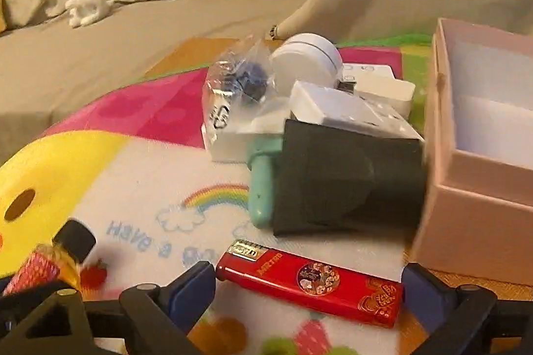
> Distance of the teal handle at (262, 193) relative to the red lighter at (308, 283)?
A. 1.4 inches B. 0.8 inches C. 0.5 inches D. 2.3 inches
D
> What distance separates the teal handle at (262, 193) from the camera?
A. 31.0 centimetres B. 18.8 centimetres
B
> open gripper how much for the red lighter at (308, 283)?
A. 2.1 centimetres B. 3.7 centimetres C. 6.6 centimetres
A
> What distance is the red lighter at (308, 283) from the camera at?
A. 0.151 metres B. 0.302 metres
A
